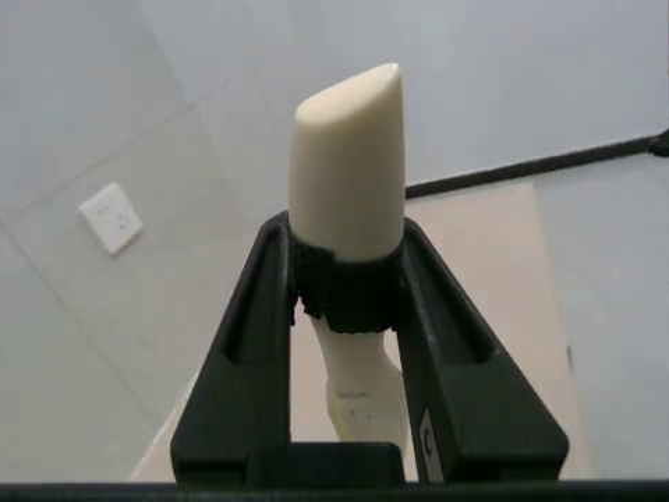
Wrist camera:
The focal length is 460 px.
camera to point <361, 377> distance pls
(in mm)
Estimated at 119 millimeters.
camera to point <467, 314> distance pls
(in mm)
Estimated at 85 millimeters.
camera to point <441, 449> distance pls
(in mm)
Estimated at 70 millimeters.
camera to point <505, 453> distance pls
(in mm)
Estimated at 63 millimeters.
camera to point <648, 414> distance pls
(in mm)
Estimated at 1164 millimeters.
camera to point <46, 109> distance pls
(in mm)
Estimated at 634 millimeters.
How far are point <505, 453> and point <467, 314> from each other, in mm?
Straight line: 27 millimeters.
